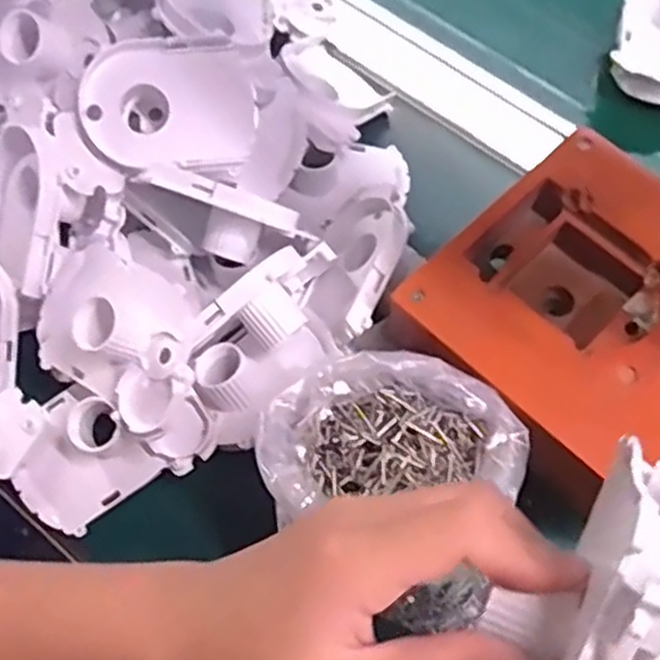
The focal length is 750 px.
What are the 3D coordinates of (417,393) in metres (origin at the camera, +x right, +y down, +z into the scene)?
(0.040, 0.030, 0.348)

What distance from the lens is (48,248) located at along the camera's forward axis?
38.2 cm

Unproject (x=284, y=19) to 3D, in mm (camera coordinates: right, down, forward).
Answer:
(-30, -200, 510)

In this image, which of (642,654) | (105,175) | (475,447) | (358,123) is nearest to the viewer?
(642,654)

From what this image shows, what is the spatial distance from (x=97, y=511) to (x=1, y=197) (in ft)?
0.58

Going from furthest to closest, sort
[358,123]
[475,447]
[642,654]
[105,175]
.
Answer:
[358,123], [105,175], [475,447], [642,654]

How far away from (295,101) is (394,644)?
30.9 cm

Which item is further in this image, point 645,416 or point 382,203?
point 382,203

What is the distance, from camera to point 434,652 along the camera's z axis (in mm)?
206

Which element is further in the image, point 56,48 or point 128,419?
point 56,48

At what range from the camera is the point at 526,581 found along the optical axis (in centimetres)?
19.8

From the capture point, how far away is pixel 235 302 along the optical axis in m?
0.36

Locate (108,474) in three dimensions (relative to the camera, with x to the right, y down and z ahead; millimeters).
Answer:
(-112, 73, 375)

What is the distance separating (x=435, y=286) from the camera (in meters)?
0.37

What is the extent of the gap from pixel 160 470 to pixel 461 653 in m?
0.21

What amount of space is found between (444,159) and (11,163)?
0.934 feet

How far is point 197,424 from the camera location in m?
0.37

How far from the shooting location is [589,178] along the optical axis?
0.40 m

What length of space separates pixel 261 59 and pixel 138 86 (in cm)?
7.0

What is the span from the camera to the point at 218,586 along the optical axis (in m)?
0.23

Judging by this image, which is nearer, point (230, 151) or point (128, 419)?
point (128, 419)

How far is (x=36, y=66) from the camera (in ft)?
1.32

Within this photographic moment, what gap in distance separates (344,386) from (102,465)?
0.13m
